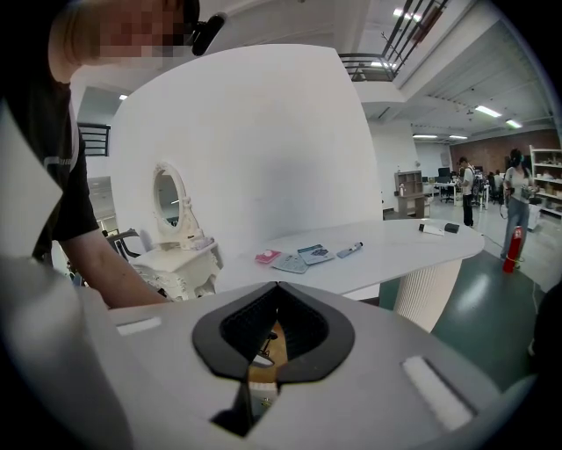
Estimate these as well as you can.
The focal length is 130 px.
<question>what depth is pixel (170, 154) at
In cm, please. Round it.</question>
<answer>From the lens, pixel (170, 154) is about 95 centimetres away.</answer>
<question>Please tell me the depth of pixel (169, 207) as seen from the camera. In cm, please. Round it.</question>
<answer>Seen from the camera, pixel (169, 207) lies at a depth of 110 centimetres.</answer>
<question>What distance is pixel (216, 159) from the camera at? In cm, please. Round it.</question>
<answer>The estimated depth of pixel (216, 159) from the camera is 87 centimetres.</answer>
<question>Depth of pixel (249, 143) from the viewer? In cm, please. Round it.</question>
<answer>The distance between the lens and pixel (249, 143) is 80 centimetres.</answer>
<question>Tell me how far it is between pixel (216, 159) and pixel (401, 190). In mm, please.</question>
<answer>The vector from pixel (216, 159) to pixel (401, 190) has a length of 4204 millimetres.</answer>
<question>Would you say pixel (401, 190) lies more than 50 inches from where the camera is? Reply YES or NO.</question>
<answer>YES.</answer>
